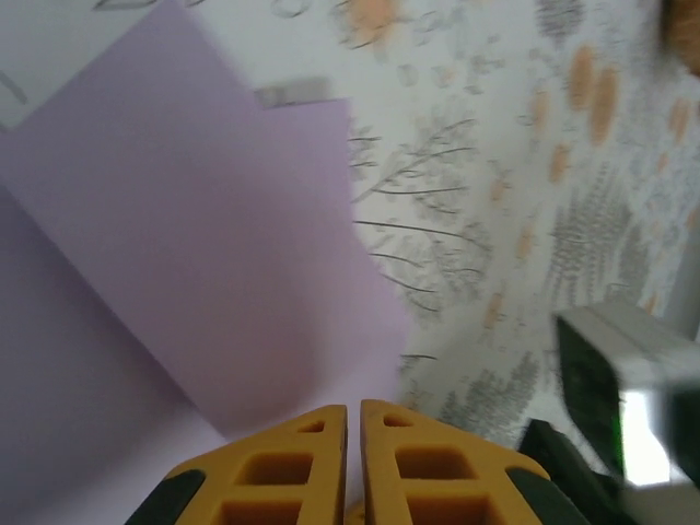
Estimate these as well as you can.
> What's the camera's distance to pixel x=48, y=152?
6.5 centimetres
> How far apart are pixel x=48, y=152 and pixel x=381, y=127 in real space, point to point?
7.6 centimetres
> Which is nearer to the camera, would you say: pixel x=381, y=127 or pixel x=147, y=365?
Pixel x=147, y=365
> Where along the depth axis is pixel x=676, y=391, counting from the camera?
10.2 centimetres
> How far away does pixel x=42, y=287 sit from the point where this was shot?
6.9 centimetres
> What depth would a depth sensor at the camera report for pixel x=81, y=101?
6.6 centimetres
